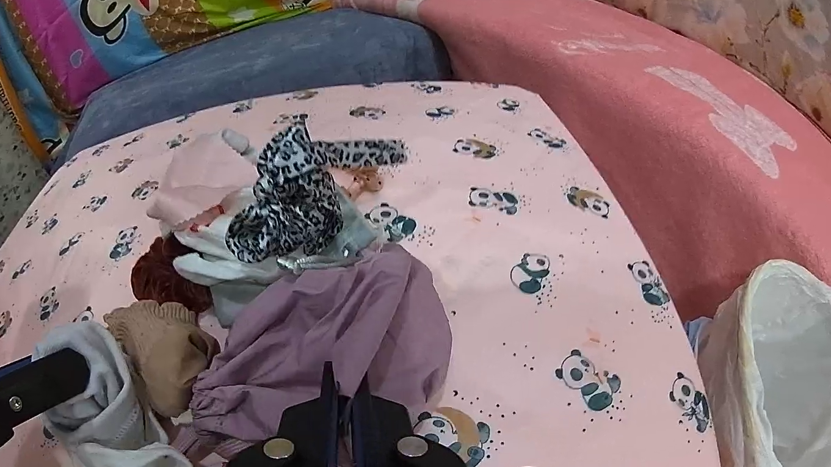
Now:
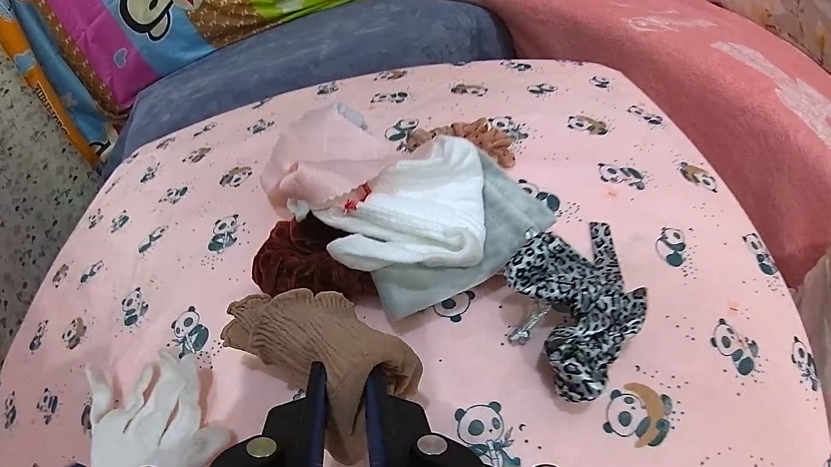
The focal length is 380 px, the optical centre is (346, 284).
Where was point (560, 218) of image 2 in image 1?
[410, 242]
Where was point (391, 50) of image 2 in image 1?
[323, 67]
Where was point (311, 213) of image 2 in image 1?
[172, 233]
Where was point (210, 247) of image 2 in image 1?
[111, 255]
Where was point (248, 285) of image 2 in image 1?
[130, 291]
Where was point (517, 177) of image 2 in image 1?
[380, 201]
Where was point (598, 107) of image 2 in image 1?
[494, 130]
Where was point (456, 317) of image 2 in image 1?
hidden
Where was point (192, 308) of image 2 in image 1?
[89, 308]
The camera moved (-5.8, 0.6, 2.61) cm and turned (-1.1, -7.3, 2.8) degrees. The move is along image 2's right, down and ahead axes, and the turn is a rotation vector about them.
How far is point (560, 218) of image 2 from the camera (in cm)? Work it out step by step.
In image 1: (410, 242)
Lens distortion: too large to triangulate
Depth ≈ 19.1 cm
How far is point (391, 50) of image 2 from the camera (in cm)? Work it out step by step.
In image 1: (323, 67)
Lens distortion: too large to triangulate
Depth ≈ 52.1 cm
